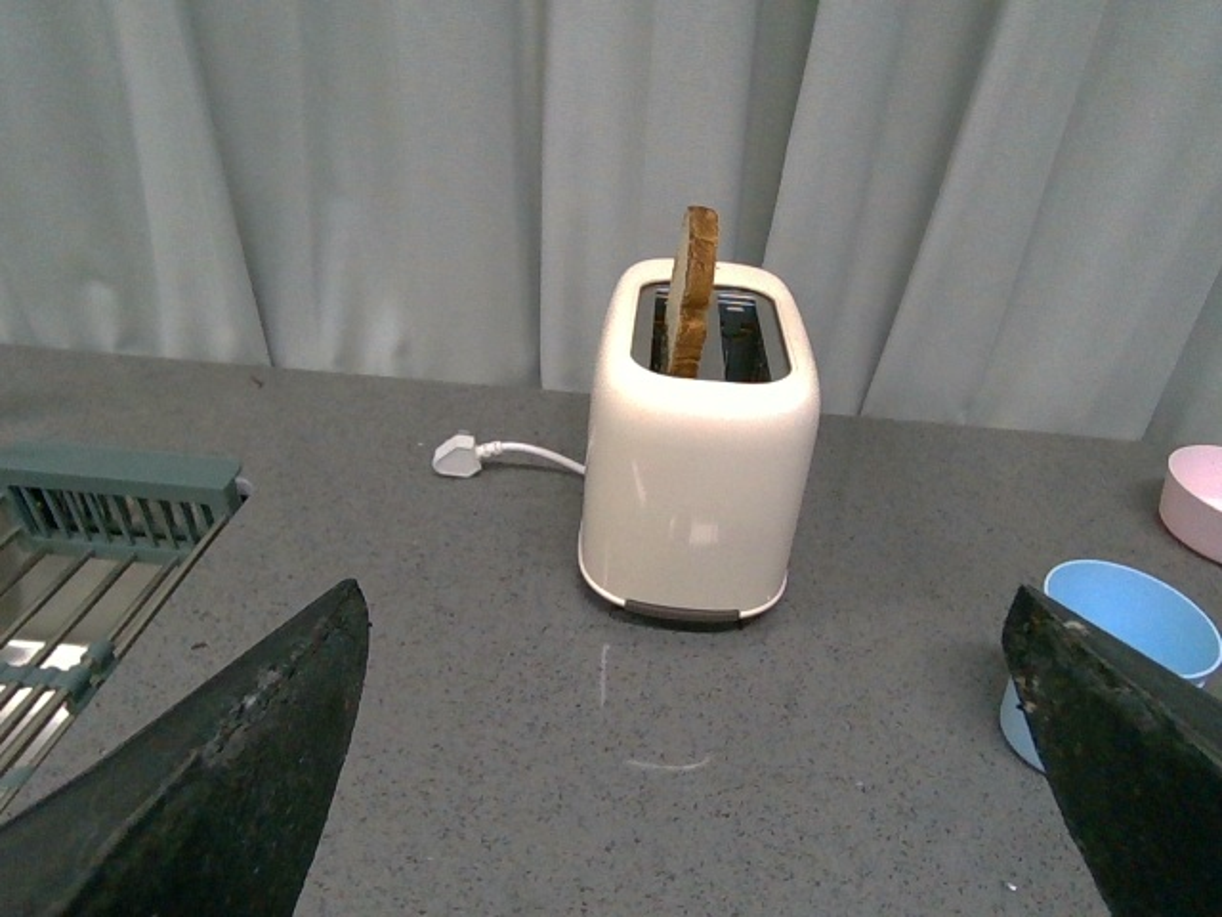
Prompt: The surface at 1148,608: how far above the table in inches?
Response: 3.1 inches

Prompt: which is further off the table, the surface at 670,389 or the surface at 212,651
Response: the surface at 670,389

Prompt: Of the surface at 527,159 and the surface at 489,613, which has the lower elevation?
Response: the surface at 489,613

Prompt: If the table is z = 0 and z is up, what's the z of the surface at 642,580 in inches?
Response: 1.6 inches

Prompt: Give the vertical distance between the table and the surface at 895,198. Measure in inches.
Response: 8.0 inches

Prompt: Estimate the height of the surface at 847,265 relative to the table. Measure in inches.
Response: 5.8 inches

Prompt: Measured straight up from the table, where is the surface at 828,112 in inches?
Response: 10.4 inches

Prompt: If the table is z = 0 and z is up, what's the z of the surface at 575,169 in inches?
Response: 8.2 inches

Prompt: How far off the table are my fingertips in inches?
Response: 10.9 inches

